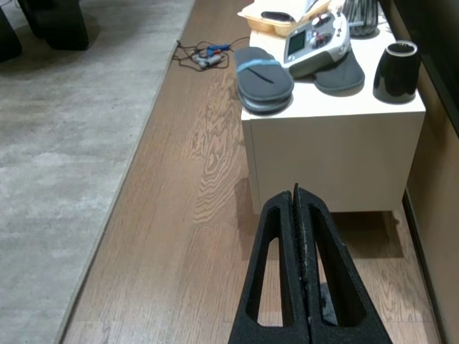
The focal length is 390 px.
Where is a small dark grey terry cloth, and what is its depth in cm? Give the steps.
Position in the image: (264, 80)
Opposite edges: (237, 81), (291, 77)
Size in the image = √((291 − 237)² + (81 − 77)²) = 54 px
Actual size ≈ 12.1 cm
Distance = focal length × actual size ÷ size in the image = 390 × 12.1 ÷ 54 = 87.4 cm
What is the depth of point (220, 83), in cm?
171.8
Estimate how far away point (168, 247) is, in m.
1.12
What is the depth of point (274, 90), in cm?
81.4
